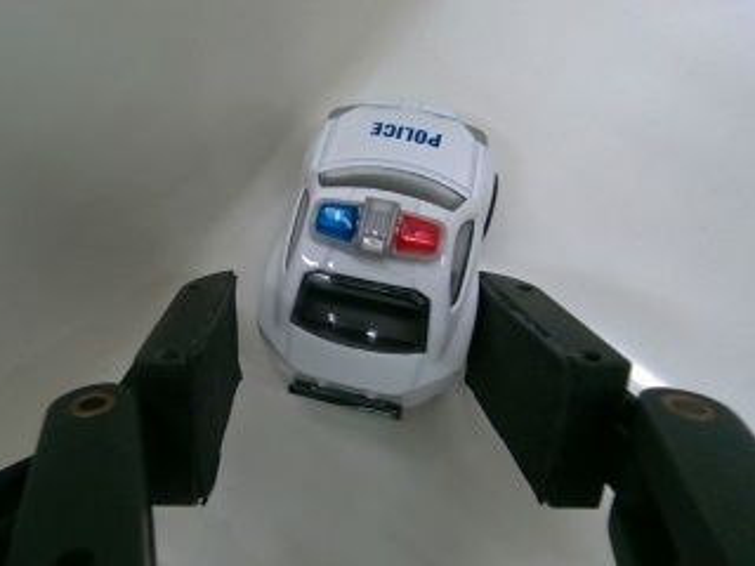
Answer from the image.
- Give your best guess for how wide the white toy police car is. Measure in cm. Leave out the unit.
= 3.4
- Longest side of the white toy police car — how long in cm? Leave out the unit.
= 5.5
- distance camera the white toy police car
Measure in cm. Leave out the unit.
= 8.6
